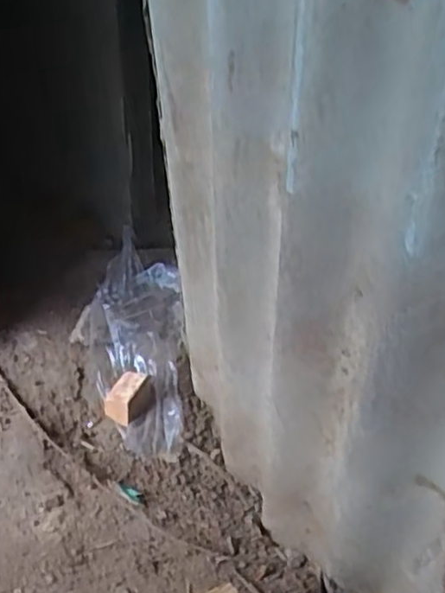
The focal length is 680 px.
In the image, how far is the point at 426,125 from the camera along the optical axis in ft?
0.844

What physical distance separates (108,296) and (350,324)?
1.302 feet

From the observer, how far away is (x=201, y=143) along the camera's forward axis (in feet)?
1.421

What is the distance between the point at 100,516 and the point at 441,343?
0.383 metres

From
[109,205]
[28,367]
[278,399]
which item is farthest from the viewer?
[109,205]

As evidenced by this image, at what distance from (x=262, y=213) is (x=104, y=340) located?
0.345 meters

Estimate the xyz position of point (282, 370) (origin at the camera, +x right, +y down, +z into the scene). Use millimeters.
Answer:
(38, 47, 431)

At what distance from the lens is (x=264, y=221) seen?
411mm

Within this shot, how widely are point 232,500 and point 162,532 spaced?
7.1 centimetres

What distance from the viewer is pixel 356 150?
0.303 m

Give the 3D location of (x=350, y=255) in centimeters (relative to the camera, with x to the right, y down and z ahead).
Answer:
(6.3, -2.0, 33.8)

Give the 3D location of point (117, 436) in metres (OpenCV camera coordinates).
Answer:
(-0.101, 0.134, 0.642)

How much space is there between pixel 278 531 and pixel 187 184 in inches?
11.83

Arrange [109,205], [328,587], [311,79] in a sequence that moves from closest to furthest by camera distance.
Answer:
[311,79] → [328,587] → [109,205]

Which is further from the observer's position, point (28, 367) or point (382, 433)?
point (28, 367)

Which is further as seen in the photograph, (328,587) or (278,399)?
(328,587)

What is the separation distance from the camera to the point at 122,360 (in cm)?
69.4

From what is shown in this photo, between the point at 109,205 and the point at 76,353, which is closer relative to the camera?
the point at 76,353

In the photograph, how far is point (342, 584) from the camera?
505mm

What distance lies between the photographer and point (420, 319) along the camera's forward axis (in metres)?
0.302

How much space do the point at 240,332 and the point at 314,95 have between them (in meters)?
0.220

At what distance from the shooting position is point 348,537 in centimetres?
47.3

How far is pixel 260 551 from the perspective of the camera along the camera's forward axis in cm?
56.8
